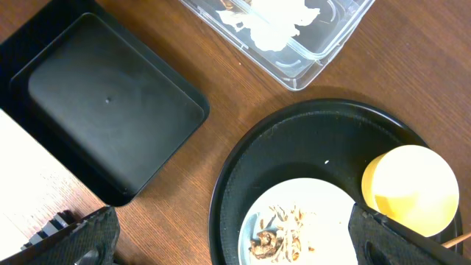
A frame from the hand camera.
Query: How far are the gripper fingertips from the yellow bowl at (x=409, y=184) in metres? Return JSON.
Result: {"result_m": 0.368}
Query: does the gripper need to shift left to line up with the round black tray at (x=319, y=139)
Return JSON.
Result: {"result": false}
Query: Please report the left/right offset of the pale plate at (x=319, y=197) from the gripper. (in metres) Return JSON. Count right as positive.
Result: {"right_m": 0.122}
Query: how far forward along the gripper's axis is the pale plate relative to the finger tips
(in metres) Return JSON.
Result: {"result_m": 0.199}
